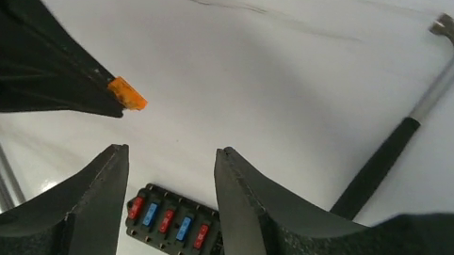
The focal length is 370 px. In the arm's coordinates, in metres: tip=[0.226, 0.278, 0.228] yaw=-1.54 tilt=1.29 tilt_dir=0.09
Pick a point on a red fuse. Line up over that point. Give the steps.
Red fuse: at (203, 232)
Going straight down, the gripper lands at: (216, 218)
Gap right in the picture ≈ -0.007 m
Gap up in the picture ≈ -0.016 m
Picture right, in the arm's axes = (cos(yaw), sin(yaw)) = (cos(-1.54), sin(-1.54)) = (0.031, -1.000)
Picture up, in the arm's axes = (-sin(yaw), cos(yaw)) = (1.000, 0.031)
Move = gap right × picture right + gap up × picture up = -0.007 × (0.031, -1.000) + (-0.016) × (1.000, 0.031) = (-0.016, 0.007) m
Target = tip + move = (0.226, 0.278) + (-0.016, 0.007) = (0.210, 0.285) m
Length of the move = √((-0.016)² + 0.007²) = 0.017 m
Lined up before the move (within 0.02 m)? 0.017 < 0.02, so yes
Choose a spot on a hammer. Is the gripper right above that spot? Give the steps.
Hammer: at (368, 179)
Going straight down, the gripper lands at: (216, 218)
Gap right in the picture ≈ 0.132 m
Gap up in the picture ≈ 0.026 m
Picture right, in the arm's axes = (cos(yaw), sin(yaw)) = (cos(-1.54), sin(-1.54)) = (0.031, -1.000)
Picture up, in the arm's axes = (-sin(yaw), cos(yaw)) = (1.000, 0.031)
Move = gap right × picture right + gap up × picture up = 0.132 × (0.031, -1.000) + 0.026 × (1.000, 0.031) = (0.030, -0.131) m
Target = tip + move = (0.226, 0.278) + (0.030, -0.131) = (0.256, 0.147) m
Length of the move = √(0.030² + (-0.131)²) = 0.134 m
Lined up (within 0.02 m)? 0.134 ≥ 0.02, so no
